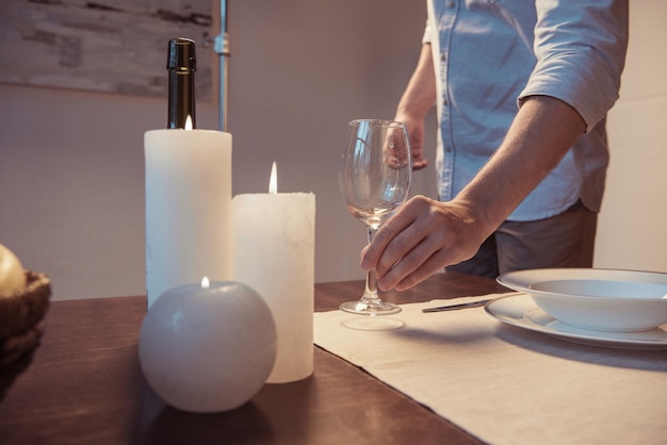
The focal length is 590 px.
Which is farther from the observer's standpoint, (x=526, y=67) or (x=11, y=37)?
(x=11, y=37)

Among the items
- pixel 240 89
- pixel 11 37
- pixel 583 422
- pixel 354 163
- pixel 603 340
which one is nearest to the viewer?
pixel 583 422

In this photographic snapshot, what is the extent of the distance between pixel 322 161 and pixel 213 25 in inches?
26.7

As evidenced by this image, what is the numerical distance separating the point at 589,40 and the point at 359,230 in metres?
1.65

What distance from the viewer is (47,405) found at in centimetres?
43

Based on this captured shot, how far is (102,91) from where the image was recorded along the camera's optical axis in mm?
1992

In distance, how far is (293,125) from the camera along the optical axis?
2381mm

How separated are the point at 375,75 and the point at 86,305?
1.96m

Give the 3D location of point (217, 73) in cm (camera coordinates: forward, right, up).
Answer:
(219, -43, 55)

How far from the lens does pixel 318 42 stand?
2.41 meters

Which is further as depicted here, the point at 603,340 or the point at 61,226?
the point at 61,226

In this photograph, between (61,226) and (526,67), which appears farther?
(61,226)

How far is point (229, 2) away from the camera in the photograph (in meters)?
2.19

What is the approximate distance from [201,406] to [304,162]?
2053 mm

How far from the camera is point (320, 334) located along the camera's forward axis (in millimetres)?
648

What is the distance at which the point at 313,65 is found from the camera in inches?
94.9

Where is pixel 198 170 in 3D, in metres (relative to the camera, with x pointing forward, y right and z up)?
(0.51, -0.12, 0.04)

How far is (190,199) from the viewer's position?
51cm

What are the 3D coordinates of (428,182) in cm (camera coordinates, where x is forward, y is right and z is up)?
(270, 44, 18)

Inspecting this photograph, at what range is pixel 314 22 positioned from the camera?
2395 millimetres

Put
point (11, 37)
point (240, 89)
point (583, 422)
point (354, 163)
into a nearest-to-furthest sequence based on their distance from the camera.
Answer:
point (583, 422) < point (354, 163) < point (11, 37) < point (240, 89)

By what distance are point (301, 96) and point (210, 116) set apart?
0.39 m

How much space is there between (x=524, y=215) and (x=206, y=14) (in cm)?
139
